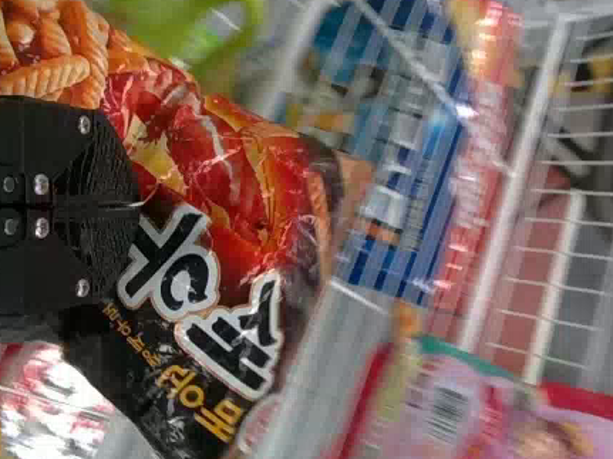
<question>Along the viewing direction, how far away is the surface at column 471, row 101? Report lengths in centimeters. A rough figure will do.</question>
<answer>Approximately 46 centimeters.</answer>
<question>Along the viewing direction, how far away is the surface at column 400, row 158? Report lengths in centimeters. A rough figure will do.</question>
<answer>Approximately 44 centimeters.</answer>
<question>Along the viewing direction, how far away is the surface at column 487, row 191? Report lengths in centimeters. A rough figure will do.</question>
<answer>Approximately 47 centimeters.</answer>
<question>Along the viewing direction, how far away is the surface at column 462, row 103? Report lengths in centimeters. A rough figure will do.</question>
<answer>Approximately 45 centimeters.</answer>
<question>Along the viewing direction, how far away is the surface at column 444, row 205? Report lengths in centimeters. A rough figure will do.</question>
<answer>Approximately 45 centimeters.</answer>
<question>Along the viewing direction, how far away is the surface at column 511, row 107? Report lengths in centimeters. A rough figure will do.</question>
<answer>Approximately 49 centimeters.</answer>
